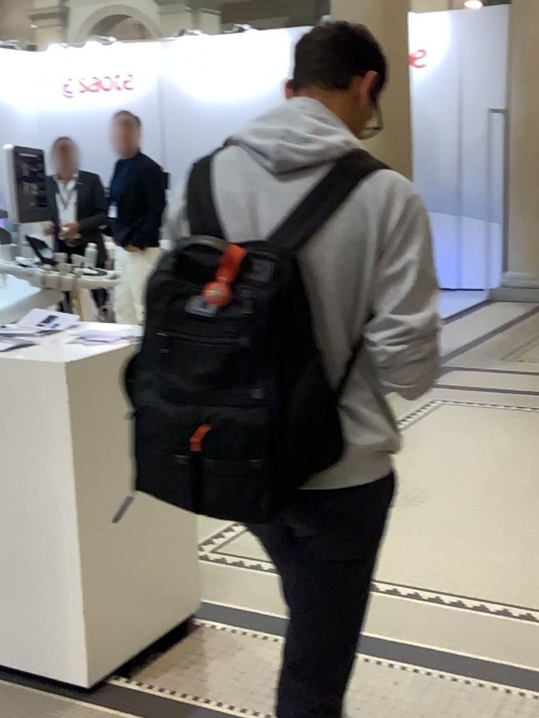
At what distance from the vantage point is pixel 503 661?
10.3ft

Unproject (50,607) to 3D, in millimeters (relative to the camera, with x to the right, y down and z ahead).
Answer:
(-641, 727, 3064)

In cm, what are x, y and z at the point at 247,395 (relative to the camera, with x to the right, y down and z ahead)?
(-3, 6, 164)

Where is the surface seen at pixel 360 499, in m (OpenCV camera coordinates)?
(0.16, 0.24, 1.82)

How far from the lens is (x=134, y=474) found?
68.2 inches

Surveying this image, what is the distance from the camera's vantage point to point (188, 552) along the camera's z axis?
3475mm

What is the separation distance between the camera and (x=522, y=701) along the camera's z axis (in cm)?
292

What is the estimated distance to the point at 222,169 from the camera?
71.3 inches

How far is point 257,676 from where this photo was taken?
315 centimetres

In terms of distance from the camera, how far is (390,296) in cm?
173

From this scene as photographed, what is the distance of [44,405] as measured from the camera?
2944 mm

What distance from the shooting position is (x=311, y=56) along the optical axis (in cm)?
194
